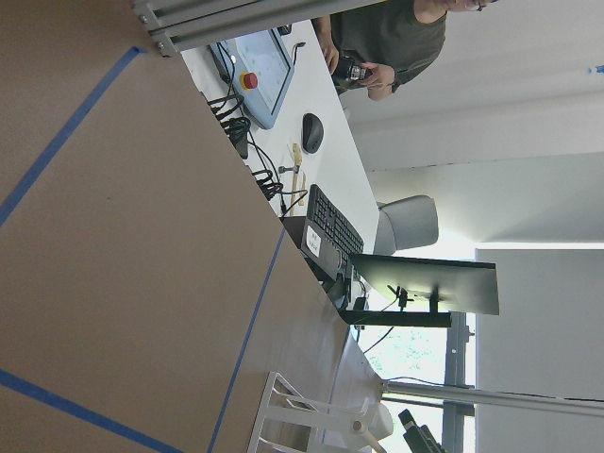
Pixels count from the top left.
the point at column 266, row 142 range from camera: 3.1 ft
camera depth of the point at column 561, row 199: 7.4 ft
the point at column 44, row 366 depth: 1.3 ft
